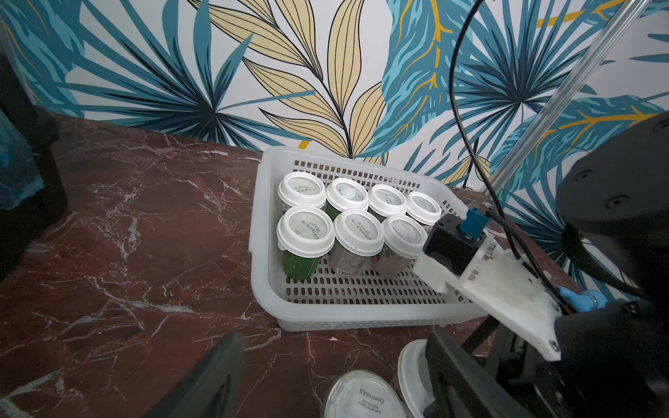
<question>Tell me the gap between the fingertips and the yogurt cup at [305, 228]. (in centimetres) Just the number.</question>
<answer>20</answer>
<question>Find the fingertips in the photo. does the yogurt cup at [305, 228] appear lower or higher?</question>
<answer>higher</answer>
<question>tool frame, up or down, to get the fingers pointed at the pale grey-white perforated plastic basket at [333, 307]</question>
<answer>down</answer>
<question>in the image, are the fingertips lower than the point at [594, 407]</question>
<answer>no</answer>
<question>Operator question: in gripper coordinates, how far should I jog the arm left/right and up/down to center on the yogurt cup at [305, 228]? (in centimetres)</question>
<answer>left by 4 and down by 7</answer>
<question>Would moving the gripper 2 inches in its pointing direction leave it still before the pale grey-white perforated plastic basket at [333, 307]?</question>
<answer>yes</answer>
